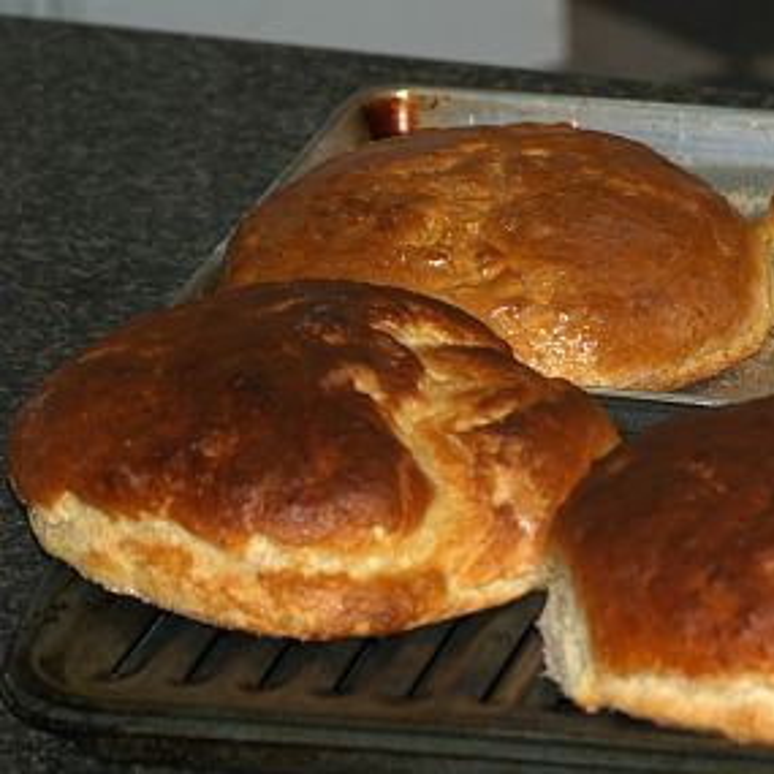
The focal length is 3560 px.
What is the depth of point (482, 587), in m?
1.21
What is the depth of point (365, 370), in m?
1.24
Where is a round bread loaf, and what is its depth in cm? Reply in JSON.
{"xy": [302, 463], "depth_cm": 119.5}
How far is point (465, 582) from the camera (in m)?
1.21
